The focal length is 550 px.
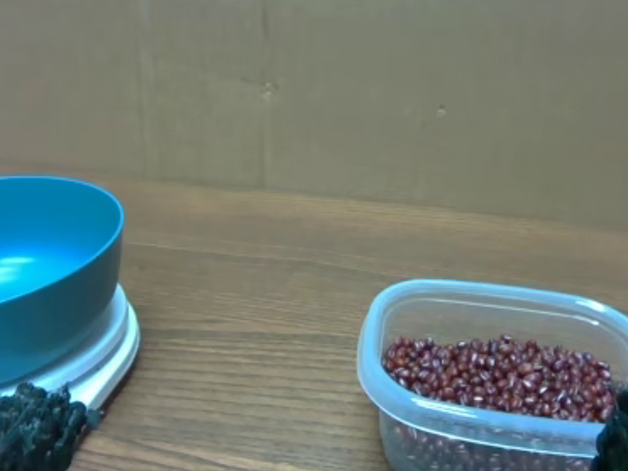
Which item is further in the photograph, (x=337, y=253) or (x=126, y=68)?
(x=126, y=68)

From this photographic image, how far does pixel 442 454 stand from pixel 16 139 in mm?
645

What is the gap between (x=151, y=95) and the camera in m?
0.632

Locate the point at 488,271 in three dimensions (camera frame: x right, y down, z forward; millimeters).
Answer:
(161, 33, 502)

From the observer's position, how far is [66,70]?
63.8 centimetres

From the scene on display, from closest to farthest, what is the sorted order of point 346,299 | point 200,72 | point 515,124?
1. point 346,299
2. point 515,124
3. point 200,72

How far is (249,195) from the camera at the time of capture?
25.18 inches

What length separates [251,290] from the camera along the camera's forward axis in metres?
0.462

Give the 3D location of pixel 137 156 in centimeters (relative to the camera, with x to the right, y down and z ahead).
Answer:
(-21.2, -9.6, 67.0)

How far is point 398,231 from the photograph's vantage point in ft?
1.872

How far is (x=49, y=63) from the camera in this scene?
639 millimetres

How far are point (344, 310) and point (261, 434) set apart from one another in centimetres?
13.7

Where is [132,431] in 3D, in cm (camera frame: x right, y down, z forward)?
(-10.5, 11.4, 32.9)

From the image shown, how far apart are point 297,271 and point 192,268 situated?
93 mm

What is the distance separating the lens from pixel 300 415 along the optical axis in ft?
1.122

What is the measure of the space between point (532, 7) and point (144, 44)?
0.411m

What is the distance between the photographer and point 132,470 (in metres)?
0.306

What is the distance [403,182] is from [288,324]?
0.265 m

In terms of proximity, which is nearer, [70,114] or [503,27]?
[503,27]

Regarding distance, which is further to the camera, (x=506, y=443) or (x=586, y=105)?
(x=586, y=105)

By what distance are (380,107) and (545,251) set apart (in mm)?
229

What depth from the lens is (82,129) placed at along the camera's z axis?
0.668 meters

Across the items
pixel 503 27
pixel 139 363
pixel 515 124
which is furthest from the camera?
pixel 515 124
